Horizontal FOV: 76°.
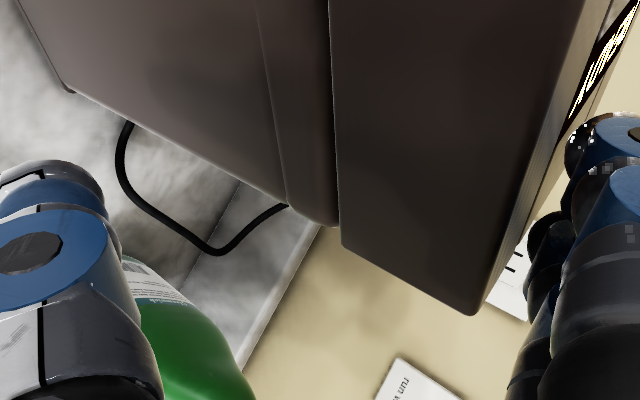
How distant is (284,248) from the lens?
368mm

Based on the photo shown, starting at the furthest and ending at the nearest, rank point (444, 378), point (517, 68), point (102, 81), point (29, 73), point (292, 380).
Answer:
point (292, 380) > point (444, 378) > point (29, 73) > point (102, 81) > point (517, 68)

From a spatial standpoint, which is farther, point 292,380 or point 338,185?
point 292,380

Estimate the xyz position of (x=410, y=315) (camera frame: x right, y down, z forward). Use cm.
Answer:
(7.2, 9.2, 32.7)

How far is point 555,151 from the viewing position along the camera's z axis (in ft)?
0.370

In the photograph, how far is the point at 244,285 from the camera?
374 millimetres

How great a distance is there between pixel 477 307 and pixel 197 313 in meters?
0.225

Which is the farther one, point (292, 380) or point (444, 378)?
point (292, 380)

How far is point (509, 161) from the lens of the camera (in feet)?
0.272

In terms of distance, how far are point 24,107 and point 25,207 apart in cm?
19.6

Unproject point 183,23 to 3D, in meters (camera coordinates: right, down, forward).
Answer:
(-0.043, -0.055, 0.129)

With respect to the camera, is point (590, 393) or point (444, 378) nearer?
point (590, 393)

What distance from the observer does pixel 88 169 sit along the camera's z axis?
0.939 ft

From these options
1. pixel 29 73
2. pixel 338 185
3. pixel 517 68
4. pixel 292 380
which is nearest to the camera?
pixel 517 68

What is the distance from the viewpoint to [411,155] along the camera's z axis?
0.099 m

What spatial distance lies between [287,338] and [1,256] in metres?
0.314

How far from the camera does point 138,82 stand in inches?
6.85

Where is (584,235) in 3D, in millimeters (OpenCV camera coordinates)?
(49, 7, 76)

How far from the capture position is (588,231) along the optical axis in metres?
0.075

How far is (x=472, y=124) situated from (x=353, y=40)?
0.104 ft

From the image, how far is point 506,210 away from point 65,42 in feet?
0.707

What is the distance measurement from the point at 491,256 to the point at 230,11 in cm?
9.4

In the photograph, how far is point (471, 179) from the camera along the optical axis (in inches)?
3.60
